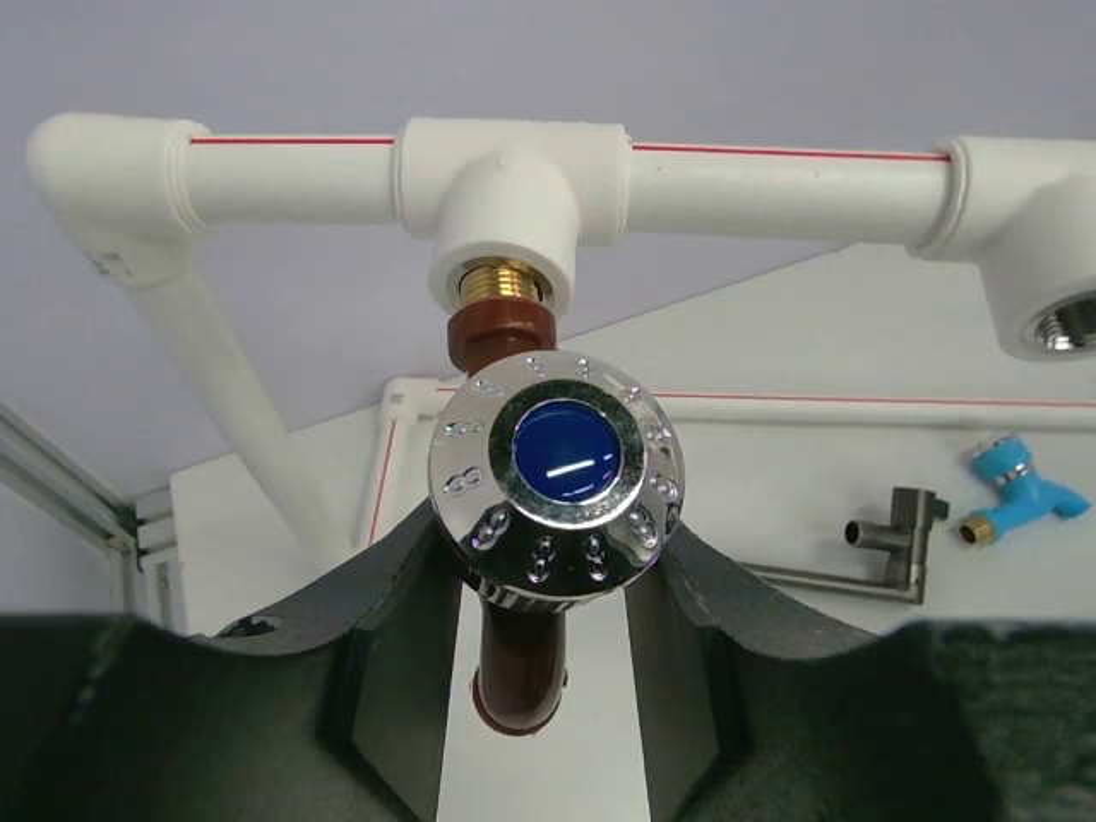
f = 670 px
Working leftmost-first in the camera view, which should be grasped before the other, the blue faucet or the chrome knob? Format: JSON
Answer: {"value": "the chrome knob"}
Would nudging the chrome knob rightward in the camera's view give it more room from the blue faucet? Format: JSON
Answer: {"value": "no"}
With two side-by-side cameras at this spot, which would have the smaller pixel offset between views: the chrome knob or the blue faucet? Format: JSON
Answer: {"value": "the blue faucet"}
